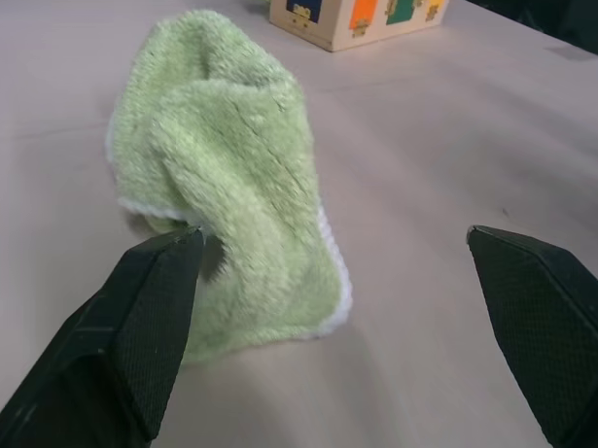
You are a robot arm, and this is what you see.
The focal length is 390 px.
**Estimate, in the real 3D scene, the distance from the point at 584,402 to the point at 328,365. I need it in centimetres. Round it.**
11 cm

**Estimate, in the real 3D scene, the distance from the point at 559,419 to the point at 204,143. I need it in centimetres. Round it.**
11 cm

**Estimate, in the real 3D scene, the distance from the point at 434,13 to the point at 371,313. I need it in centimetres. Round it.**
56 cm

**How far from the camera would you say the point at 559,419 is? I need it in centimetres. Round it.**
7 cm

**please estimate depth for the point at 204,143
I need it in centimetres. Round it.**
13 cm

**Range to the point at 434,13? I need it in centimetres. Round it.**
57 cm

